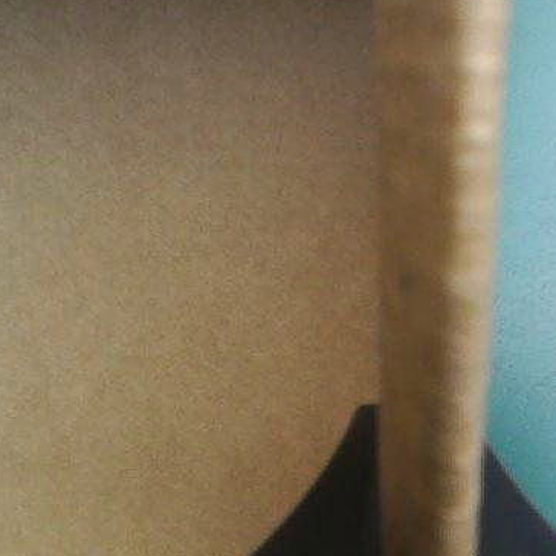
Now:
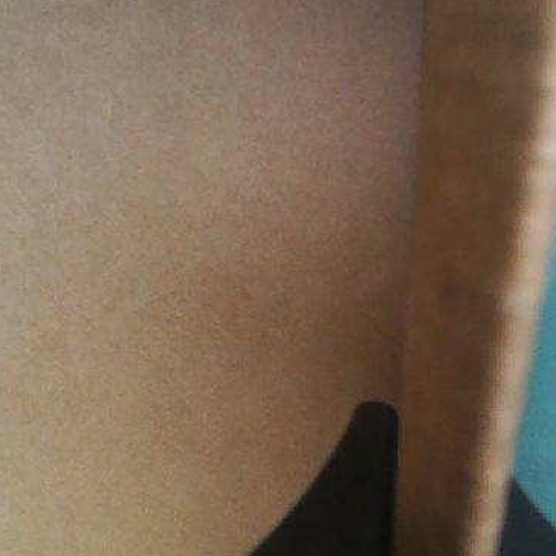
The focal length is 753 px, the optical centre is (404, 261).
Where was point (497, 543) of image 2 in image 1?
on the gripper
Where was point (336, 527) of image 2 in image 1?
on the gripper
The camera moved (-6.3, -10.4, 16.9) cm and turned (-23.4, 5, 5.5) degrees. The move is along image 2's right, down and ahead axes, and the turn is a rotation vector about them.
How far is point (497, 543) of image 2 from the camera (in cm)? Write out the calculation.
Match in image 1: it moves with the camera, so can't triangulate
Estimated depth ≈ 8.1 cm
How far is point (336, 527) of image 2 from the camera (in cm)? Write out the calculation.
Match in image 1: it moves with the camera, so can't triangulate
Estimated depth ≈ 8.2 cm
